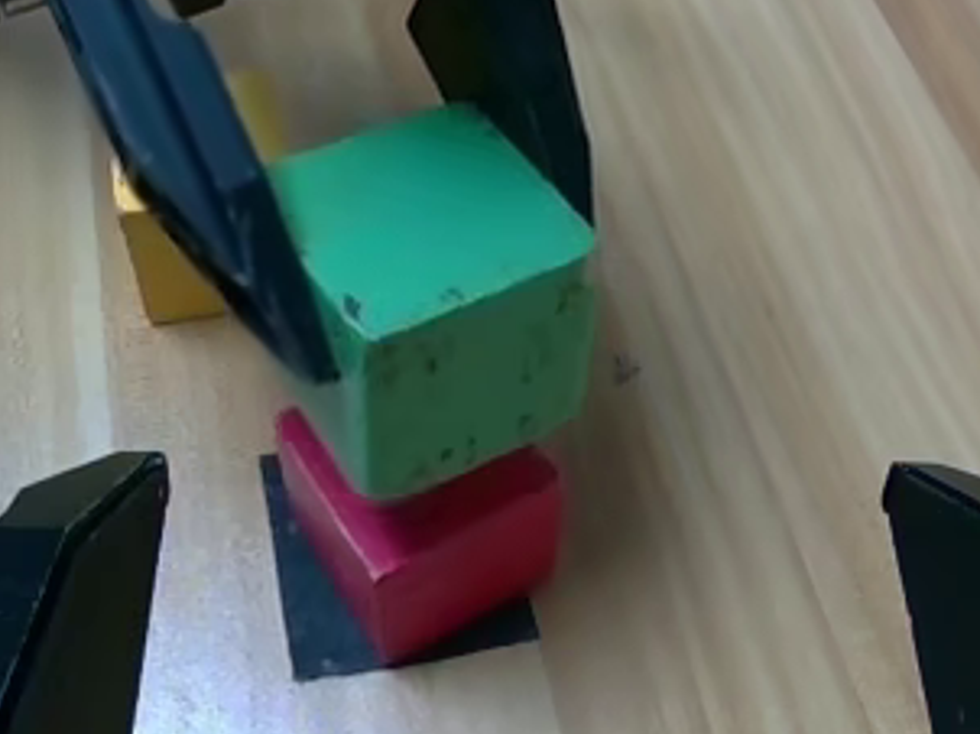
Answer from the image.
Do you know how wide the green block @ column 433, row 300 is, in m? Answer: 0.043 metres wide.
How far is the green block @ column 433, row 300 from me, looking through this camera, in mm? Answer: Somewhere near 186 millimetres.
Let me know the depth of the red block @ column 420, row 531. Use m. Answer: Depth: 0.227 metres.
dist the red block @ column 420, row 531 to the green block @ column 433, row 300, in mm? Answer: Estimated: 55 millimetres.
